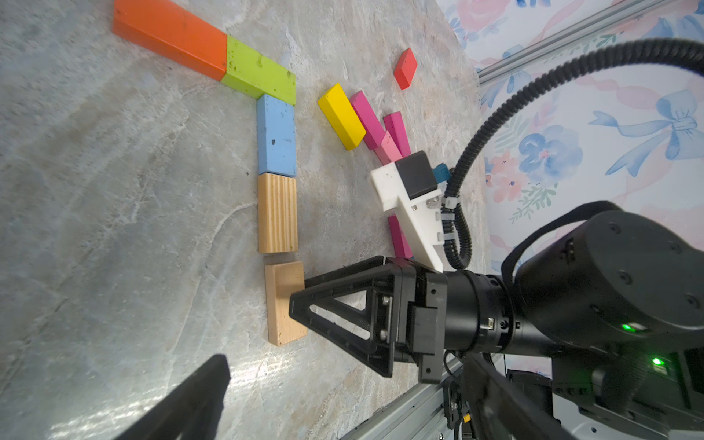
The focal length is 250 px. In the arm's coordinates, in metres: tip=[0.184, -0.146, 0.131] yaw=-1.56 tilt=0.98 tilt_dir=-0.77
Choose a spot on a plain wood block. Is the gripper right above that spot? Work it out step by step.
Plain wood block: pixel (284, 281)
Going straight down, the gripper lands at: (228, 319)
Gap right in the image ≈ 0.035 m
Gap up in the image ≈ 0.024 m
Image right, in the arm's axes = (cos(yaw), sin(yaw)) = (cos(-1.56), sin(-1.56)) = (0.011, -1.000)
Image up, in the arm's axes = (-sin(yaw), cos(yaw)) = (1.000, 0.011)
Move = gap right × image right + gap up × image up = 0.035 × (0.011, -1.000) + 0.024 × (1.000, 0.011) = (0.024, -0.035) m
Target = tip + move = (0.184, -0.146) + (0.024, -0.035) = (0.208, -0.181) m
Length of the move = √(0.024² + (-0.035)²) = 0.042 m
Lined up (within 0.02 m)? 0.042 ≥ 0.02, so no
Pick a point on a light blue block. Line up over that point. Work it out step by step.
Light blue block: pixel (275, 112)
Going straight down, the gripper lands at: (228, 319)
Gap right in the image ≈ 0.019 m
Gap up in the image ≈ 0.150 m
Image right, in the arm's axes = (cos(yaw), sin(yaw)) = (cos(-1.56), sin(-1.56)) = (0.011, -1.000)
Image up, in the arm's axes = (-sin(yaw), cos(yaw)) = (1.000, 0.011)
Move = gap right × image right + gap up × image up = 0.019 × (0.011, -1.000) + 0.150 × (1.000, 0.011) = (0.150, -0.017) m
Target = tip + move = (0.184, -0.146) + (0.150, -0.017) = (0.334, -0.163) m
Length of the move = √(0.150² + (-0.017)²) = 0.151 m
Lined up before moving (within 0.02 m)? 0.151 ≥ 0.02, so no
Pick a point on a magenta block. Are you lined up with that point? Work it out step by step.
Magenta block: pixel (360, 104)
Going straight down, the gripper lands at: (228, 319)
Gap right in the image ≈ 0.123 m
Gap up in the image ≈ 0.205 m
Image right, in the arm's axes = (cos(yaw), sin(yaw)) = (cos(-1.56), sin(-1.56)) = (0.011, -1.000)
Image up, in the arm's axes = (-sin(yaw), cos(yaw)) = (1.000, 0.011)
Move = gap right × image right + gap up × image up = 0.123 × (0.011, -1.000) + 0.205 × (1.000, 0.011) = (0.206, -0.121) m
Target = tip + move = (0.184, -0.146) + (0.206, -0.121) = (0.390, -0.267) m
Length of the move = √(0.206² + (-0.121)²) = 0.239 m
Lined up (within 0.02 m)? 0.239 ≥ 0.02, so no
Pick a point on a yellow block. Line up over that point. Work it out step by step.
Yellow block: pixel (336, 106)
Going straight down, the gripper lands at: (228, 319)
Gap right in the image ≈ 0.085 m
Gap up in the image ≈ 0.185 m
Image right, in the arm's axes = (cos(yaw), sin(yaw)) = (cos(-1.56), sin(-1.56)) = (0.011, -1.000)
Image up, in the arm's axes = (-sin(yaw), cos(yaw)) = (1.000, 0.011)
Move = gap right × image right + gap up × image up = 0.085 × (0.011, -1.000) + 0.185 × (1.000, 0.011) = (0.186, -0.083) m
Target = tip + move = (0.184, -0.146) + (0.186, -0.083) = (0.370, -0.229) m
Length of the move = √(0.186² + (-0.083)²) = 0.204 m
Lined up before moving (within 0.02 m)? 0.204 ≥ 0.02, so no
